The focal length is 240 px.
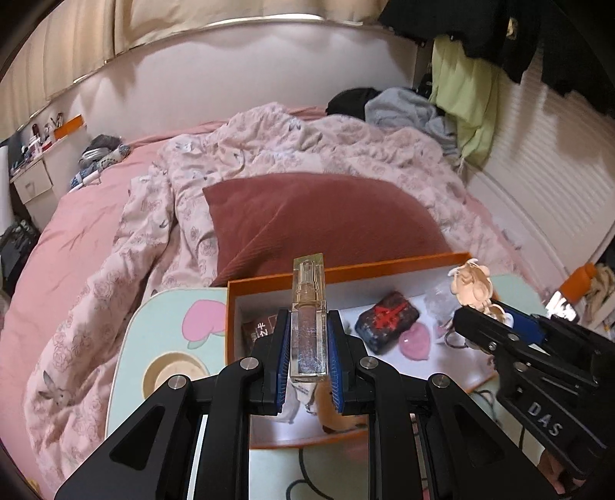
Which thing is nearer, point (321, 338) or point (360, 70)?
point (321, 338)

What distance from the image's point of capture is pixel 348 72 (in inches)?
34.98

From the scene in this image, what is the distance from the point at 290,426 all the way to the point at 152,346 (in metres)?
0.163

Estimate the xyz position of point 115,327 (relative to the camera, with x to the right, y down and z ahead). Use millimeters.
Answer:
(-306, 112, 275)

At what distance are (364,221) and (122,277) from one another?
386mm

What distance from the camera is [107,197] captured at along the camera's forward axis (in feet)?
2.144

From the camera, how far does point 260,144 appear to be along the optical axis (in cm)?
70.7

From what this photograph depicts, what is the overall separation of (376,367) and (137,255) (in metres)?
0.438

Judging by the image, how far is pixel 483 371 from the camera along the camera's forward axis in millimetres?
177

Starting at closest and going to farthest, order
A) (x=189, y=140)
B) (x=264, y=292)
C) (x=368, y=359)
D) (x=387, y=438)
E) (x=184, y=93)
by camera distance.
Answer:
(x=387, y=438) < (x=368, y=359) < (x=264, y=292) < (x=189, y=140) < (x=184, y=93)

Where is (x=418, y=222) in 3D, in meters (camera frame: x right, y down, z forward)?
(0.140, -0.044, 0.269)

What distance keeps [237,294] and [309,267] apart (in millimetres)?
83

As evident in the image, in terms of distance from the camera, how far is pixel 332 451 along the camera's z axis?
0.475ft

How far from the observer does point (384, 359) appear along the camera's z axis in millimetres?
201

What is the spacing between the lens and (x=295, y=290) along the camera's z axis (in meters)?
0.127

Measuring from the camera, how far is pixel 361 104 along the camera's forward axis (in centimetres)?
88.6

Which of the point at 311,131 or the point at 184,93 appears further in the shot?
the point at 184,93

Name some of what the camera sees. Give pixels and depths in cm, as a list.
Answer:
- orange box (349, 270): 19.6 cm
